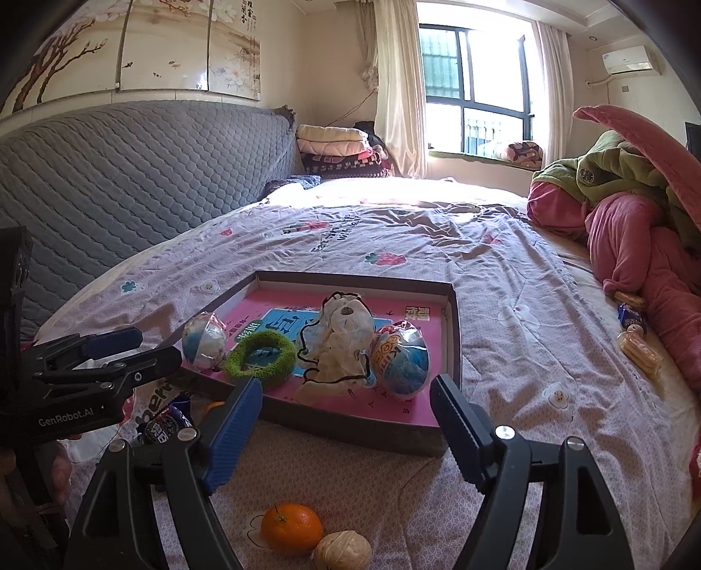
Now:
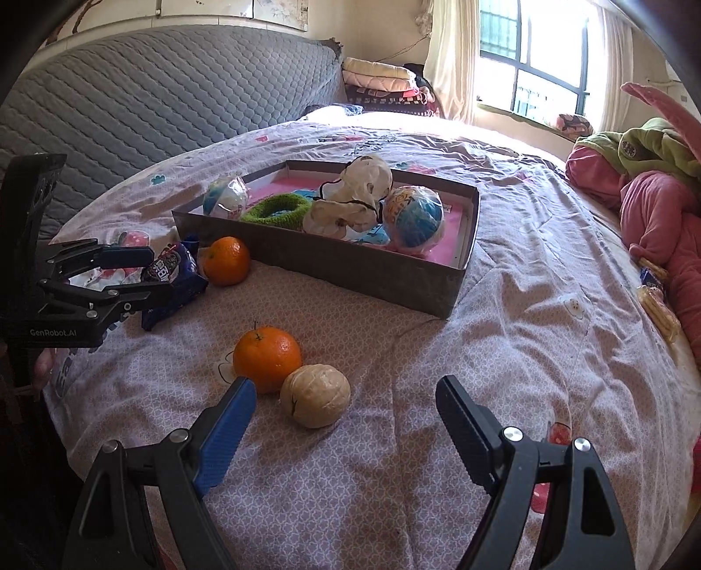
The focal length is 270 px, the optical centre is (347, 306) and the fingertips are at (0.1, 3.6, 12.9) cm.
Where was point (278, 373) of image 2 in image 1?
[308, 544]
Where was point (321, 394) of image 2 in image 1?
[351, 562]
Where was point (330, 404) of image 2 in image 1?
[358, 566]
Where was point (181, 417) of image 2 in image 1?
out of view
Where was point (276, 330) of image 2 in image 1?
[294, 507]
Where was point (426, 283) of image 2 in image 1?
[420, 440]
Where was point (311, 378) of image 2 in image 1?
[340, 551]
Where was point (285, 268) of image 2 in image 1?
[282, 425]
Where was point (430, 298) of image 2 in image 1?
[425, 448]
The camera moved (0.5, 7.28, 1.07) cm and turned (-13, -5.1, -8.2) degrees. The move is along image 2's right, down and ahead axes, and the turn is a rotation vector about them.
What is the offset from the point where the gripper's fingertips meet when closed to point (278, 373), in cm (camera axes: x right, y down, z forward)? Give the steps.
Same point in image 1: (308, 544)
Lens distortion: too large to triangulate
Depth by eye ~ 12.9 cm
Right of the camera = (x - centre x) * depth / focal length = (278 - 347) * 12.9 / 270 = -3.3 cm
Down from the camera = (y - centre y) * depth / focal length = (373 - 306) * 12.9 / 270 = 3.2 cm
Offset = (right, down, depth) - fingertips = (-3.3, 3.2, 12.9) - (0.1, 3.6, 12.9) = (-3.4, -0.4, 0.0) cm
Between the fingers? maybe
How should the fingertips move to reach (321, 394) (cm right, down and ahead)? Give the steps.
Same point in image 1: (351, 562)
Lens distortion: too large to triangulate
Depth by eye ~ 11.3 cm
Right of the camera = (x - centre x) * depth / focal length = (321 - 347) * 11.3 / 270 = -1.1 cm
Down from the camera = (y - centre y) * depth / focal length = (394 - 306) * 11.3 / 270 = 3.7 cm
Offset = (right, down, depth) - fingertips = (-1.1, 3.7, 11.3) - (0.1, 3.6, 12.9) = (-1.2, 0.1, -1.6) cm
Between the fingers? yes
